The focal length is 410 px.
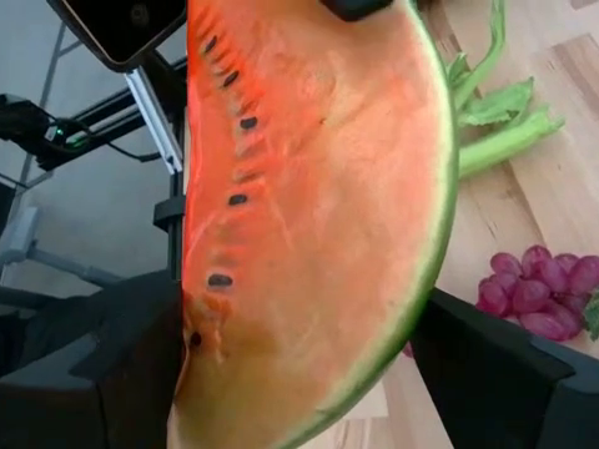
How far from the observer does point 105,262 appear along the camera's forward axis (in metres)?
1.585

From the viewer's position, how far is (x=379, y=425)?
0.305 meters

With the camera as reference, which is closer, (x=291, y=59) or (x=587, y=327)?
(x=291, y=59)

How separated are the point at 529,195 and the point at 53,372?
0.352 metres

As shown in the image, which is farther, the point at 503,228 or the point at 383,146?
the point at 503,228

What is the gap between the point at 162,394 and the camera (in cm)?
8.2

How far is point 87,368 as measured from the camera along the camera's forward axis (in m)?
0.058

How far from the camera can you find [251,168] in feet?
0.304

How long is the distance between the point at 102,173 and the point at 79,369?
1981 millimetres

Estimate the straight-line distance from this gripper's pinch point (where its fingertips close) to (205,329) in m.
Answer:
0.032

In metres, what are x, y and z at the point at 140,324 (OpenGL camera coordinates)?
(-0.030, -0.019, -0.074)

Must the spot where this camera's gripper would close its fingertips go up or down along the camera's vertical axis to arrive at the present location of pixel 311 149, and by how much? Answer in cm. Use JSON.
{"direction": "up", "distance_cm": 3.5}

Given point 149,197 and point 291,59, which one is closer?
point 291,59

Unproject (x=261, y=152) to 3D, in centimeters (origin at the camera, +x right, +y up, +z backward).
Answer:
(-0.9, 1.6, -9.3)

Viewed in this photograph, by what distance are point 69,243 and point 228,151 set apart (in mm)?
1912

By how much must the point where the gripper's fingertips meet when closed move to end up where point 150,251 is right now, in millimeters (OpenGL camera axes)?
(-576, -84, -1404)

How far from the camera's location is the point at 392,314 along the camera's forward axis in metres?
0.076

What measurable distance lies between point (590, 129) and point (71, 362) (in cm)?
39.0

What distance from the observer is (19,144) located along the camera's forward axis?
556 mm

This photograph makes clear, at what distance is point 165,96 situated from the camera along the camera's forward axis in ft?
1.670

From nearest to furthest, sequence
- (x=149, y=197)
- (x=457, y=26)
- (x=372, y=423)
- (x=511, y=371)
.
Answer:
(x=511, y=371)
(x=372, y=423)
(x=457, y=26)
(x=149, y=197)

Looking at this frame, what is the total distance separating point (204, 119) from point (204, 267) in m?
0.040

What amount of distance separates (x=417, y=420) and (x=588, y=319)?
128 millimetres

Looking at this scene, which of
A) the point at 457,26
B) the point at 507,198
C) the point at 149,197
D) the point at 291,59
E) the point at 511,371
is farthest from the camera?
the point at 149,197

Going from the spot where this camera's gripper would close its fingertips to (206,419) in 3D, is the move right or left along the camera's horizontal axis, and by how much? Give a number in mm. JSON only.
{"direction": "left", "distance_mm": 20}

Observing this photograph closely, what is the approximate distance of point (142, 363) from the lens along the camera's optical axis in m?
0.070

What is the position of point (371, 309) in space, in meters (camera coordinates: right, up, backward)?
(0.013, -0.016, -0.077)
